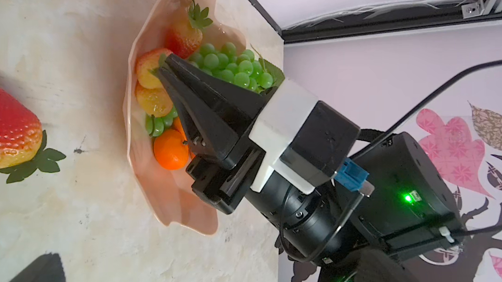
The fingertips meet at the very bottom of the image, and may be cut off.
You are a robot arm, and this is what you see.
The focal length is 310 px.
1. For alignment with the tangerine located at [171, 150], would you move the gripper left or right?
Left.
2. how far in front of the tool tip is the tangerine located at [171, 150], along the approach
21.5 cm.
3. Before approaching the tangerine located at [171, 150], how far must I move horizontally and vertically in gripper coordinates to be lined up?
3.7 cm to the left and 11.4 cm down.
